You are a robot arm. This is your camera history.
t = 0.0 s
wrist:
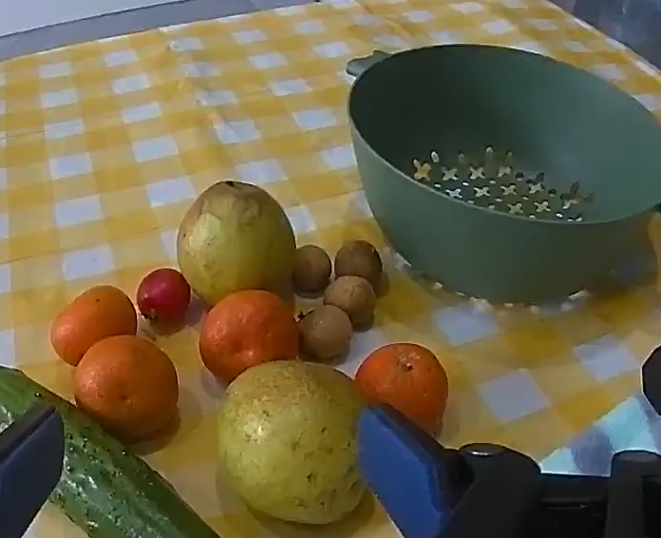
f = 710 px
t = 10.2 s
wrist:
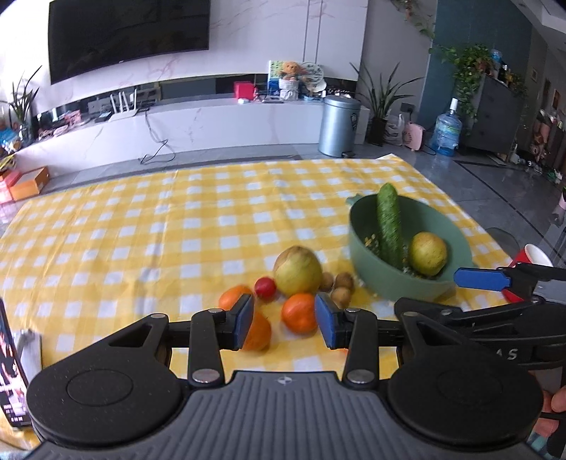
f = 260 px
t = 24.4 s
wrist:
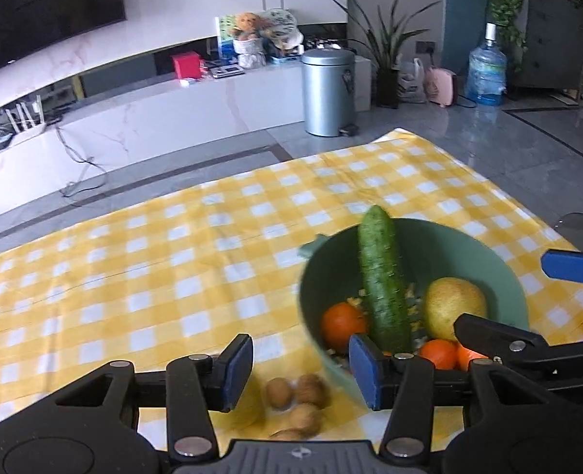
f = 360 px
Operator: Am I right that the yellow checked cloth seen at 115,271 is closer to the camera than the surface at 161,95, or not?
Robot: Yep.
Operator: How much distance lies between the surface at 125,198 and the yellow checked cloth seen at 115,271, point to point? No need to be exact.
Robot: They're about 1.09 m apart.
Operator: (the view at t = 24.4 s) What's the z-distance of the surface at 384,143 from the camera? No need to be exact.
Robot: 0.68 m from the camera.
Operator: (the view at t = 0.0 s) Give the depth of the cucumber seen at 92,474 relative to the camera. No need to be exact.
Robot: I'd estimate 0.26 m.
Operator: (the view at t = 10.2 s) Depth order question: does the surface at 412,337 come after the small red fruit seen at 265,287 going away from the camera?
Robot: Nope.
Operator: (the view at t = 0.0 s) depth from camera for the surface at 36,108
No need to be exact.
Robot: It's about 0.54 m away.
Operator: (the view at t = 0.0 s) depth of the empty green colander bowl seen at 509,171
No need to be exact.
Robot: It's roughly 0.49 m from the lens.
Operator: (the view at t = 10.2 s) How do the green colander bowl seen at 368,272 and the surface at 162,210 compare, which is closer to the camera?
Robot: The green colander bowl seen at 368,272 is nearer.
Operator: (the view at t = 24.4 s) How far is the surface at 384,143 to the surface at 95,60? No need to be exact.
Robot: 1.57 m
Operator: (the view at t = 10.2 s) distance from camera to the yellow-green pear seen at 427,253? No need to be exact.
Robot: That's 0.35 m.
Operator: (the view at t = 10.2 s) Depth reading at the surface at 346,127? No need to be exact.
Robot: Somewhere near 1.60 m.
